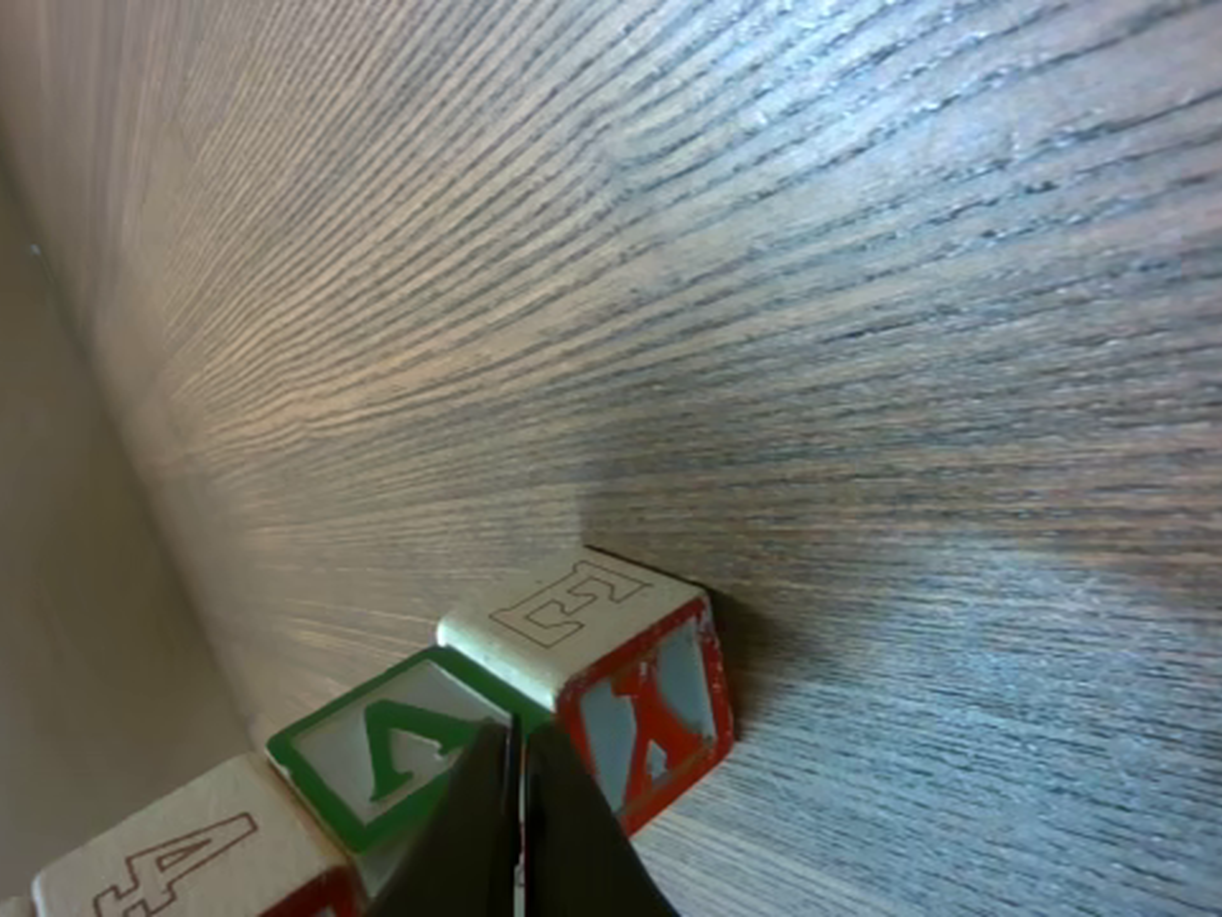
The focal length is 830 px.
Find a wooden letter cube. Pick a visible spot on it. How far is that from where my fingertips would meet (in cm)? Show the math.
Where the fingertips would meet: pixel (520, 759), depth ≈ 9.5 cm
Wooden letter cube: pixel (589, 632), depth ≈ 11.5 cm
Ahead = object depth - fingertip depth = 11.5 - 9.5 = 2.0 cm
Right of the fingertips ≈ 1.0 cm
Down from the fingertips ≈ -1.0 cm
Straight-line distance = sqrt(ahead^2 + right^2 + down^2) = sqrt(2.0^2 + 1.0^2 + (-1.0)^2) = 2.4 cm
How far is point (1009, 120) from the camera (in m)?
0.07
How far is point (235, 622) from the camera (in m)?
0.50
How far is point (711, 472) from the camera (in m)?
0.11
